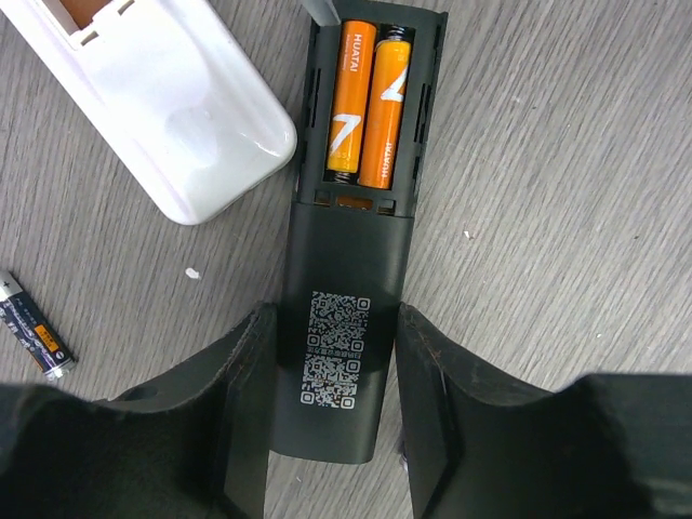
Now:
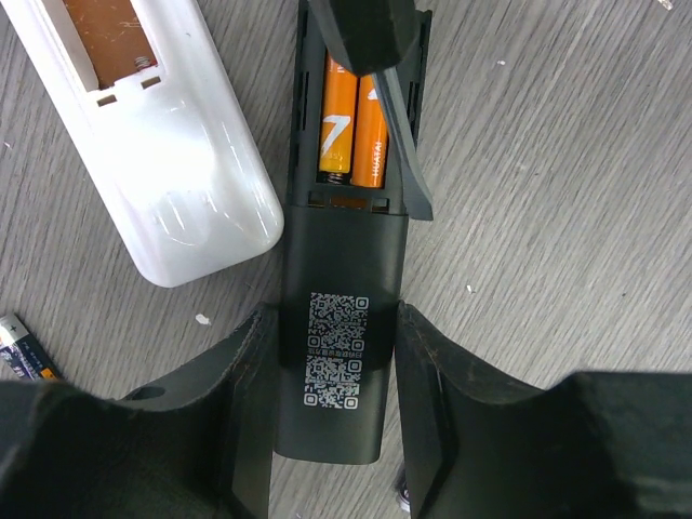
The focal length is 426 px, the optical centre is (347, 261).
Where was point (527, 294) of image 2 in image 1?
[529, 239]
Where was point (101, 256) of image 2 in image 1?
[89, 211]
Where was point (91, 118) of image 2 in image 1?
[66, 58]
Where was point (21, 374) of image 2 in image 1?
[15, 330]
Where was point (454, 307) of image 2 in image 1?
[452, 255]
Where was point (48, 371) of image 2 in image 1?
[42, 328]
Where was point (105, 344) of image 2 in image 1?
[97, 301]
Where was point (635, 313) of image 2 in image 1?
[649, 257]
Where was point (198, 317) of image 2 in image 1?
[188, 271]
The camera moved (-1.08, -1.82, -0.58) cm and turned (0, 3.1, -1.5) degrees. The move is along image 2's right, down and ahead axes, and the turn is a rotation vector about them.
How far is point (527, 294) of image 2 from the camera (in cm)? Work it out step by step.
In image 1: (529, 239)
Lens distortion: small
With the camera's turn undone = (529, 239) rotated by (0, -3.1, 1.5) degrees = (503, 244)
Disparity in y = 244 - 294 = -50 px
Pixels from centre = 244 - 261 = -17 px
Depth = (focal length * move down - pixels from centre * move ahead) / disparity = (426 * (-1.82) - (-17) * (-0.58)) / (-50) = (-775.32 - 9.86) / (-50) = -785.18 / (-50) = 15.7 cm
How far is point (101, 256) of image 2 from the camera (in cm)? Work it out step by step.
In image 1: (89, 211)
Lens distortion: small
With the camera's turn undone = (89, 211) rotated by (0, -3.1, 1.5) degrees = (58, 202)
Disparity in y = 202 - 256 = -54 px
Pixels from centre = 202 - 261 = -59 px
Depth = (focal length * move down - pixels from centre * move ahead) / disparity = (426 * (-1.82) - (-59) * (-0.58)) / (-54) = (-775.32 - 34.22) / (-54) = -809.54 / (-54) = 15.0 cm
